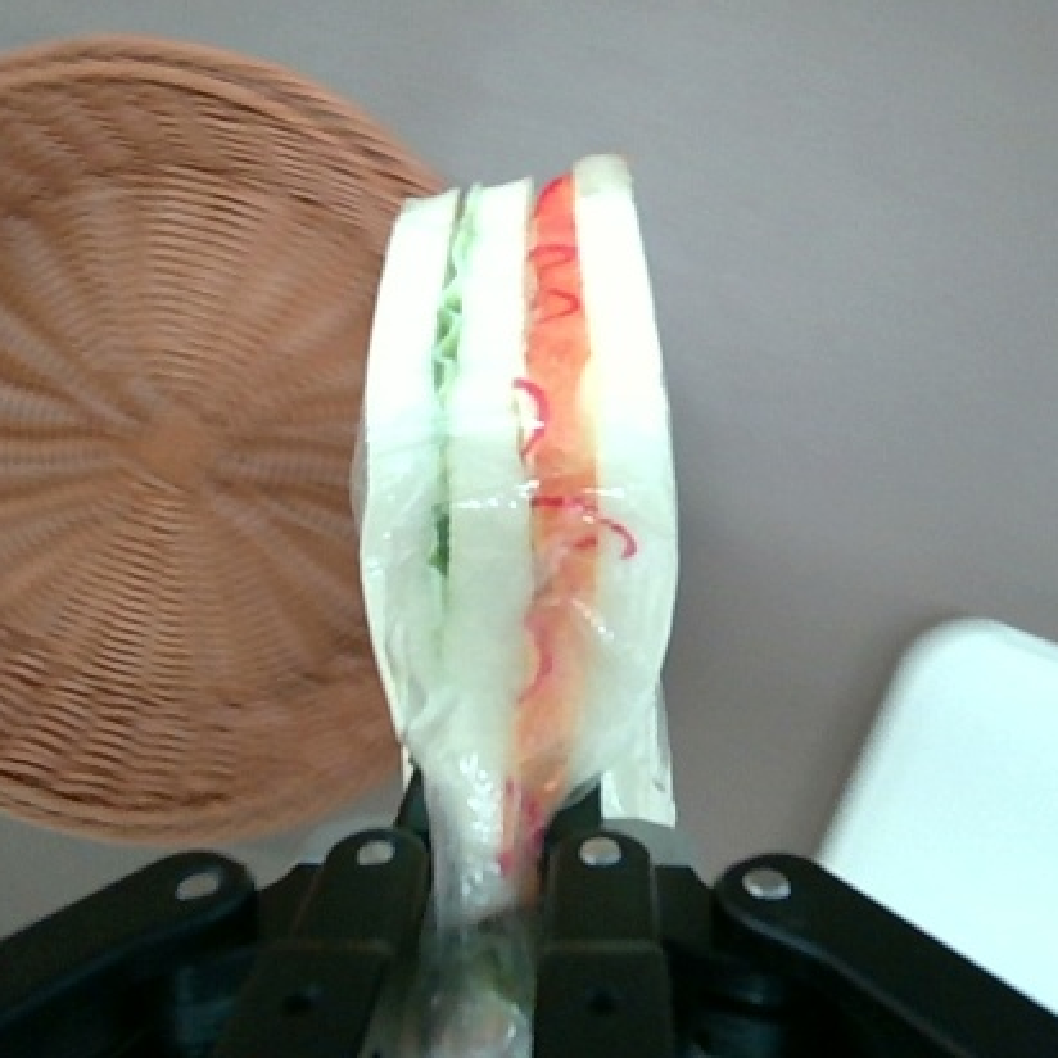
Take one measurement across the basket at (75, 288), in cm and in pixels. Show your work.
Real span ≈ 28.7 cm
Edges: (60, 825), (116, 39)
Apparent span = sqrt((116 - 60)^2 + (825 - 39)^2) = 788 px
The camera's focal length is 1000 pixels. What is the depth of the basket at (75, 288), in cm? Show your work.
Distance = focal length * real span / apparent span = 1000 * 28.7 / 788 = 36.4 cm
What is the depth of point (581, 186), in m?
0.18
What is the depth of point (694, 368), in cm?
41.2
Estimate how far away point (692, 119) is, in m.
0.40
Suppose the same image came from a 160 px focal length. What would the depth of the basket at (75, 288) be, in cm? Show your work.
Distance = focal length * real span / apparent span = 160 * 28.7 / 788 = 5.8 cm
